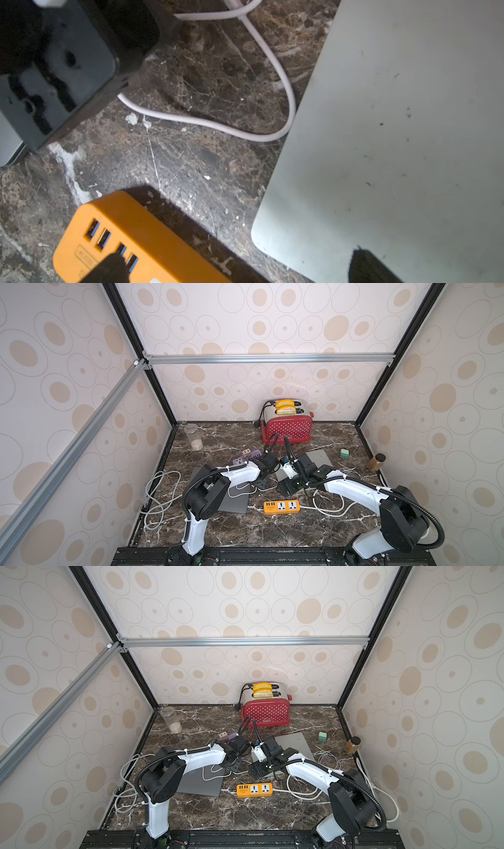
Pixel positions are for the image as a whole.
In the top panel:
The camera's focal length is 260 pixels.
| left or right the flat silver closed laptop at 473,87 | right |
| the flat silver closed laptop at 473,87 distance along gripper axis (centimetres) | 6.3 |
